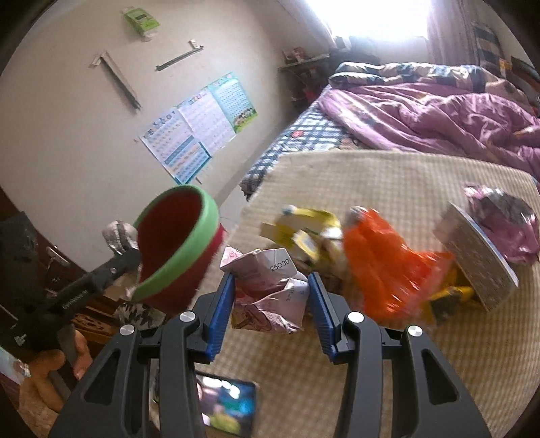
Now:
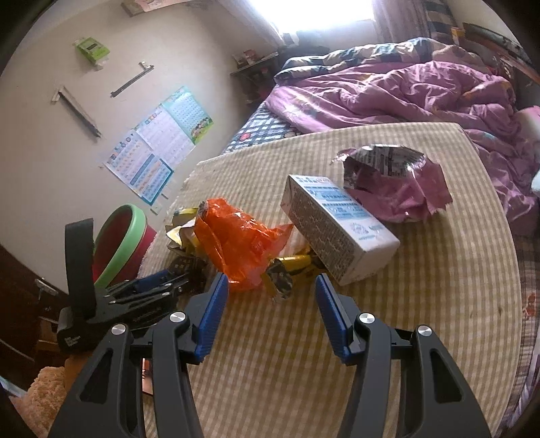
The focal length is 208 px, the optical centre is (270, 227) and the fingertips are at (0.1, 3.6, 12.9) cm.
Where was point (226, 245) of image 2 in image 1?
[381, 265]
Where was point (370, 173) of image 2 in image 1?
[493, 214]
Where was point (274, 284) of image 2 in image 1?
[433, 315]
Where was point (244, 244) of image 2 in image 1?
[398, 267]
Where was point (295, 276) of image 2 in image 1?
[460, 308]
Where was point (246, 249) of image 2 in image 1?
[400, 272]
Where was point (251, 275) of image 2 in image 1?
[408, 302]
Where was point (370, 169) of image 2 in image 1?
[496, 212]
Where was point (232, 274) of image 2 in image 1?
[387, 300]
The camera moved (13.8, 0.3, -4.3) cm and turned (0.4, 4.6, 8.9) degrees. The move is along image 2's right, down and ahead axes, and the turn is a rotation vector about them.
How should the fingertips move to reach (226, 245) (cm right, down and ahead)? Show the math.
Same point in image 1: (381, 265)
Lens distortion: too large to triangulate
Estimated depth ≈ 21.3 cm
Right of the camera = (x - centre x) · depth / focal length = (226 - 270) · 21.3 / 208 = -4.5 cm
Down from the camera = (y - centre y) · depth / focal length = (245 - 227) · 21.3 / 208 = 1.8 cm
Offset = (right, down, depth) - fingertips = (-4.5, 1.8, 21.3) - (0.1, 3.6, 12.9) = (-4.6, -1.8, 8.4) cm
Is that point where the fingertips would close? no
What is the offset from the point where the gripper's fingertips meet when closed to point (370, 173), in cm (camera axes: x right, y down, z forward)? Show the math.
Same point in image 1: (493, 214)
Lens distortion: too large to triangulate
Estimated depth ≈ 18.7 cm
Right of the camera ≈ 10.0 cm
Down from the camera ≈ -5.5 cm
Offset = (right, down, depth) - fingertips = (10.0, -5.5, 18.7) - (0.1, 3.6, 12.9) = (9.9, -9.1, 5.8) cm
Is that point where the fingertips would close? no
